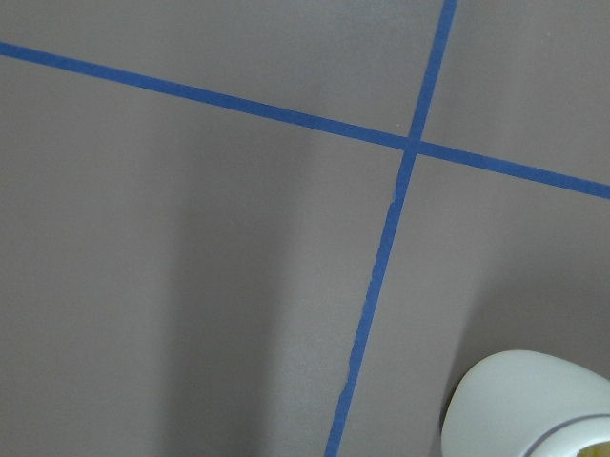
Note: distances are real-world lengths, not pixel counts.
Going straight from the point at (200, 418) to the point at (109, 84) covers 28.1cm.
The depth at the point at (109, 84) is 34.9cm.
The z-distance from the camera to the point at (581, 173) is 33.6cm.
